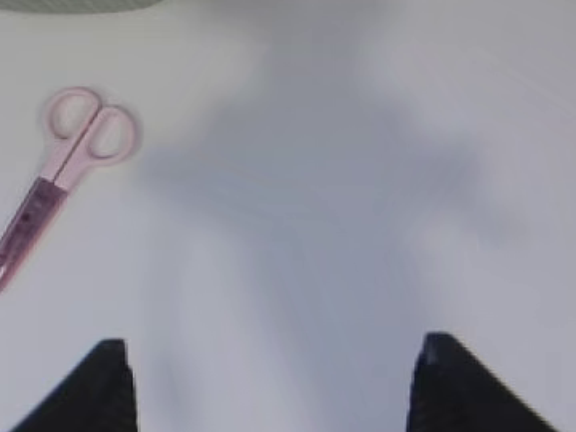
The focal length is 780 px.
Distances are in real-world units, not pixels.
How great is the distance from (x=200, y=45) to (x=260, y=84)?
0.132ft

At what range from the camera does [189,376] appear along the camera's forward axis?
0.406m

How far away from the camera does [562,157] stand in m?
0.419

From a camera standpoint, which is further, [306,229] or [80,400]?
[306,229]

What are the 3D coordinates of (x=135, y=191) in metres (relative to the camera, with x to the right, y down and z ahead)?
(-0.083, -0.013, 0.423)

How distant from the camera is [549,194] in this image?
1.365 ft

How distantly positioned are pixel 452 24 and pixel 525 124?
68 millimetres

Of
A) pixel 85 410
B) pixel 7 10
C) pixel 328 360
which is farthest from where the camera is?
pixel 7 10

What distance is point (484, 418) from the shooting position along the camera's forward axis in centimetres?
9.3

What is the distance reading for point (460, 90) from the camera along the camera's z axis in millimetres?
427

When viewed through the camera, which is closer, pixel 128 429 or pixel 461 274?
pixel 128 429

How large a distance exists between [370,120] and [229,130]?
7.7 cm

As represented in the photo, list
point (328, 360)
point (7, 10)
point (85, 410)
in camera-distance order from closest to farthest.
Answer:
point (85, 410) → point (328, 360) → point (7, 10)

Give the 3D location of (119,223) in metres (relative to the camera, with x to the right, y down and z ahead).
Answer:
(-0.091, 0.004, 0.420)

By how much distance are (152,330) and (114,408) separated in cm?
31.2

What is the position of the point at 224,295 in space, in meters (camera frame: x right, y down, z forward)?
(-0.033, 0.042, 0.413)

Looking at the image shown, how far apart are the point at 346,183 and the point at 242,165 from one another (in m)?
0.057

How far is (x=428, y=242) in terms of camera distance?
41.4 centimetres

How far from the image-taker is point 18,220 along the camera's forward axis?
0.416 meters

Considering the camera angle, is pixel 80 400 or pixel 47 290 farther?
pixel 47 290

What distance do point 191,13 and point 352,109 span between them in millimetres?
107

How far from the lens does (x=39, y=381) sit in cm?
40.8

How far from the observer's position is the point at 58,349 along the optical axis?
410mm
